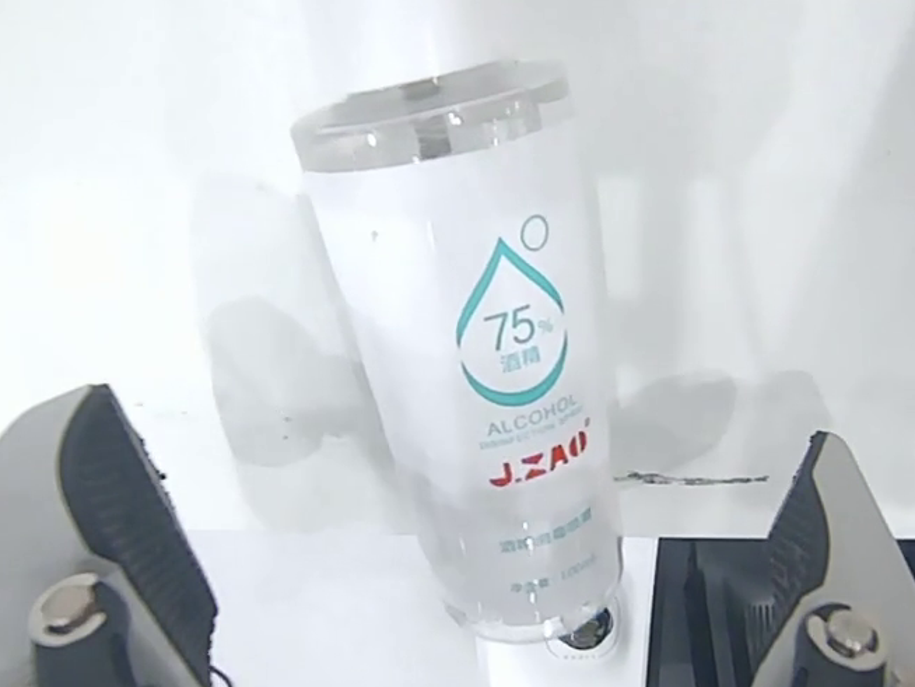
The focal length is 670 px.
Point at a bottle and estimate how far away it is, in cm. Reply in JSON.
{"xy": [441, 161], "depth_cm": 7.7}
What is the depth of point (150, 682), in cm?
7.7
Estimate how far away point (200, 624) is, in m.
0.102
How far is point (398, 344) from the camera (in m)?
0.092
